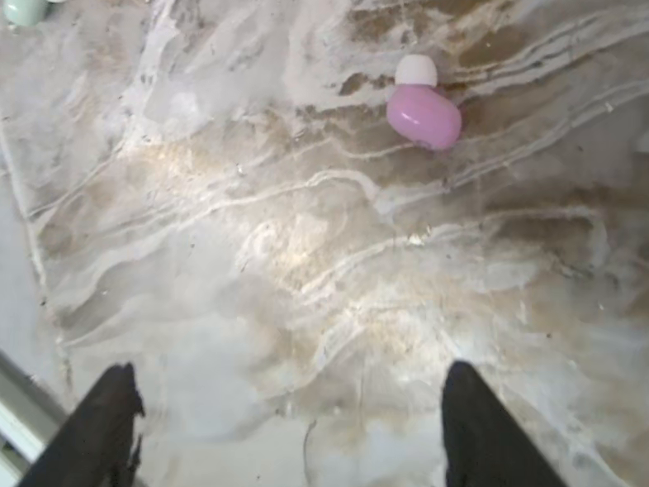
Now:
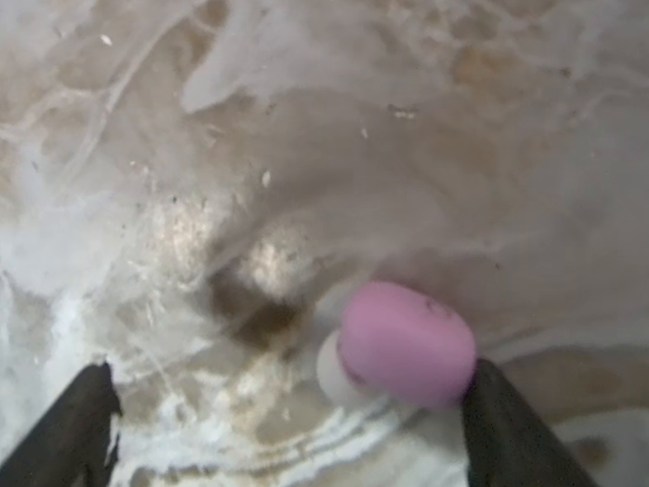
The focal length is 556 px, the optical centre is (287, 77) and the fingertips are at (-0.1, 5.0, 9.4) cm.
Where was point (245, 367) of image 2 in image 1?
[468, 10]
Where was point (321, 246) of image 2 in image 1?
out of view
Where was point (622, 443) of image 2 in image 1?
out of view
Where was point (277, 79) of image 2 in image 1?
out of view
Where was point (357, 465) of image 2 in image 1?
[527, 88]
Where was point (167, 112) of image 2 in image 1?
out of view
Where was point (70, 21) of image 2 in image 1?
out of view
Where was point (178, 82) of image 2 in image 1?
out of view
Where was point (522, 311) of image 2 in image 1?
out of view
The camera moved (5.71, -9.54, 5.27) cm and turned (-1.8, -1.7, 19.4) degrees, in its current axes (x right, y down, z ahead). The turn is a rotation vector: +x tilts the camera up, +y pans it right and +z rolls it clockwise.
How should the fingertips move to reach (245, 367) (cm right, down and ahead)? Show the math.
Match in image 1: (468, 10)
Lens distortion: small
With the camera's turn undone = (468, 10) rotated by (1.8, 1.7, -19.4) degrees = (451, -68)
Disparity in y = -68 - 367 = -435 px
Pixels from centre = -68 - 77 = -145 px
Depth = (focal length * move down - pixels from centre * move ahead) / disparity = (556 * (-9.54) - (-145) * 5.27) / (-435) = (-5304.24 - (-764.15)) / (-435) = -4540.09 / (-435) = 10.4 cm
Right of the camera: about -0.8 cm
Down from the camera: about 5.1 cm
Offset = (right, down, depth) - fingertips = (-0.8, 5.1, 10.4) - (-0.1, 5.0, 9.4) = (-0.7, 0.1, 1.0) cm
Between the fingers? maybe
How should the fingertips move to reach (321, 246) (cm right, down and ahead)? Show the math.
Match in image 1: out of view, so can't triangulate
Depth: about 10.1 cm
Right of the camera: about 0.6 cm
Down from the camera: about 2.9 cm
Offset = (right, down, depth) - fingertips = (0.6, 2.9, 10.1) - (-0.1, 5.0, 9.4) = (0.7, -2.1, 0.7) cm
Between the fingers? no
